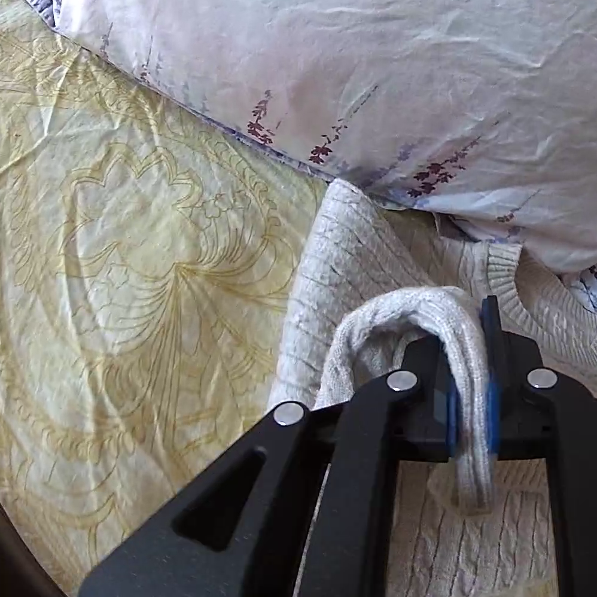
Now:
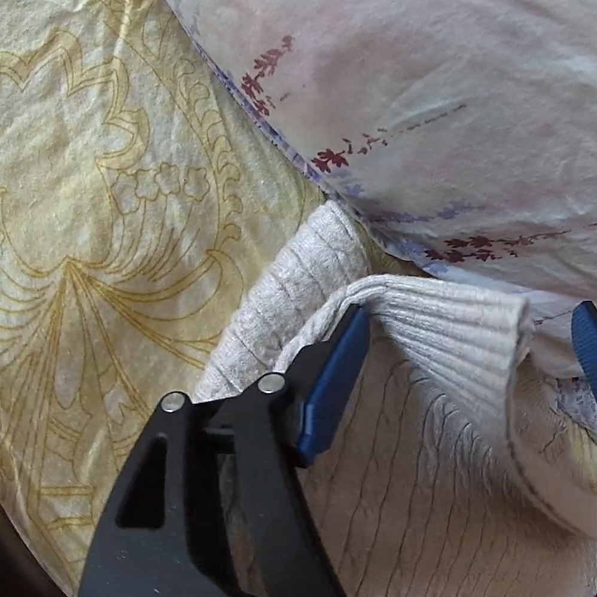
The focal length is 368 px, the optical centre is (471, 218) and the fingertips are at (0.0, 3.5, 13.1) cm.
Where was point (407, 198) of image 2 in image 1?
[375, 155]
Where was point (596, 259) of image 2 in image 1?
[515, 147]
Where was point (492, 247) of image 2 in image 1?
[445, 169]
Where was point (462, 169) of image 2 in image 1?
[395, 122]
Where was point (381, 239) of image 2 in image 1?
[379, 200]
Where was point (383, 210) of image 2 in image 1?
[367, 172]
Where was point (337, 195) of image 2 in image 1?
[335, 178]
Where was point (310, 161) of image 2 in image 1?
[309, 161]
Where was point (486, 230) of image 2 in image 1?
[432, 156]
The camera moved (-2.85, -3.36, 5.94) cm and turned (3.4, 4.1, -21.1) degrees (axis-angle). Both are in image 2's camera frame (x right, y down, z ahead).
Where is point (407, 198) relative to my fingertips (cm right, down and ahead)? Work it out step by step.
Same point in image 1: (375, 155)
Lens distortion: small
Corrected for the turn = (375, 155) rotated by (-3.4, -4.1, 21.1) degrees = (374, 141)
Disparity in y = 141 - 198 = -57 px
Pixels from centre = 141 - 218 = -77 px
Depth = (focal length × move down - pixels from centre × move ahead) / disparity = (368 × (-3.36) - (-77) × 5.94) / (-57) = (-1236.48 - (-457.38)) / (-57) = -779.1 / (-57) = 13.7 cm
Right of the camera = (x - centre x) × depth / focal length = (407 - 471) × 13.7 / 368 = -2.4 cm
Down from the camera = (y - centre y) × depth / focal length = (198 - 218) × 13.7 / 368 = -0.7 cm
Offset = (right, down, depth) - fingertips = (-2.4, -0.7, 13.7) - (0.0, 3.5, 13.1) = (-2.4, -4.2, 0.6) cm
If I closed now, would that point be between the fingertips? no
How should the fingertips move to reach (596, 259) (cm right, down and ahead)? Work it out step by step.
Same point in image 1: (515, 147)
Lens distortion: small
Corrected for the turn = (515, 147) rotated by (-3.4, -4.1, 21.1) degrees = (507, 185)
Disparity in x = 507 - 596 = -89 px
Pixels from centre = 507 - 471 = 36 px
Depth = (focal length × move right - pixels from centre × move ahead) / disparity = (368 × (-2.85) - 36 × 5.94) / (-89) = (-1048.8 - 213.84) / (-89) = -1262.64 / (-89) = 14.2 cm
Right of the camera ≈ 5.0 cm
Down from the camera ≈ 1.6 cm
Offset = (right, down, depth) - fingertips = (5.0, 1.6, 14.2) - (0.0, 3.5, 13.1) = (5.0, -1.9, 1.1) cm
If I closed now, would that point be between the fingertips? no
